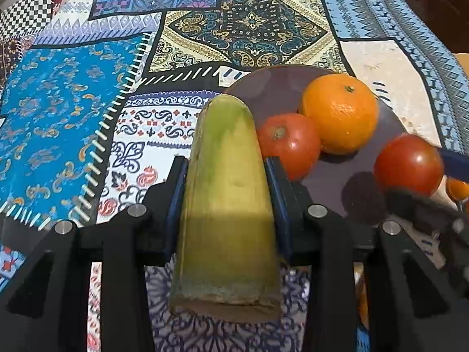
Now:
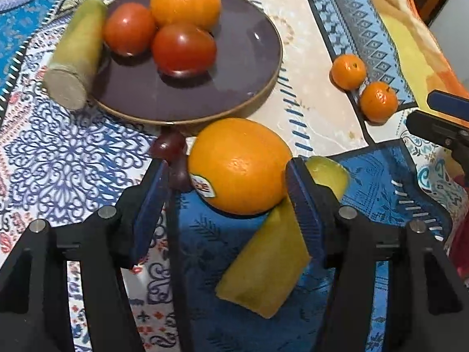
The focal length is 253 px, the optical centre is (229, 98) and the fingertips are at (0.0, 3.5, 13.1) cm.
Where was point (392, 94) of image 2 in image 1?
out of view
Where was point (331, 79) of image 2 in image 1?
[448, 192]
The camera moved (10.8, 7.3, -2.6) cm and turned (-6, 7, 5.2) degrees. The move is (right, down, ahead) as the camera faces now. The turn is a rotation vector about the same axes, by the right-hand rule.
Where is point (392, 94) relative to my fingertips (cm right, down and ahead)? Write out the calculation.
Same point in image 1: out of view, so can't triangulate
Depth ~ 19.4 cm
Right of the camera ~ 14.8 cm
Down from the camera ~ -0.4 cm
From the fingertips = (right, down, depth) - fingertips = (14.8, -0.4, 19.4) - (0.0, 3.5, 13.1) = (14.8, -3.9, 6.3) cm
Would the fingertips close on that exact spot? no
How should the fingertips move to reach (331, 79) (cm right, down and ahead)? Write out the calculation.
Same point in image 1: (448, 192)
Lens distortion: too large to triangulate
Depth ~ 23.4 cm
Right of the camera ~ 10.1 cm
Down from the camera ~ -1.9 cm
From the fingertips = (right, down, depth) - fingertips = (10.1, -1.9, 23.4) - (0.0, 3.5, 13.1) = (10.1, -5.4, 10.3) cm
Would the fingertips close on that exact spot? no
